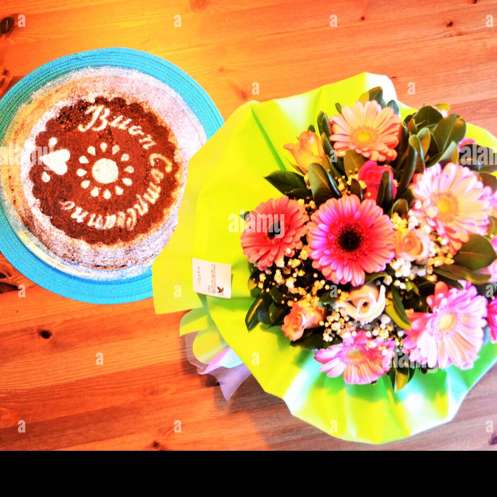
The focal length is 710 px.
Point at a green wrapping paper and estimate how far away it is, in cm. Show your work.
Position in the image: (266, 346)
Opposite edges: (196, 154), (442, 422)
Apparent size = √((442 − 196)² + (422 − 154)²) = 364 px
Actual size ≈ 39.9 cm
Depth = focal length × actual size / apparent size = 710 × 39.9 / 364 = 77.8 cm
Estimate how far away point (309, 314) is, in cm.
70.1
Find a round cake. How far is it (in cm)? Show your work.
Position in the image: (96, 170)
Opposite edges: (58, 267), (137, 72)
Apparent size = √((137 − 58)² + (267 − 72)²) = 210 px
Actual size ≈ 31.6 cm
Depth = focal length × actual size / apparent size = 710 × 31.6 / 210 = 106.8 cm
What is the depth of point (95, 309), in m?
1.06
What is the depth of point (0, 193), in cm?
107.4
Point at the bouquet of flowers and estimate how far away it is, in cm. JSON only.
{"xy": [355, 257], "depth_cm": 66.9}
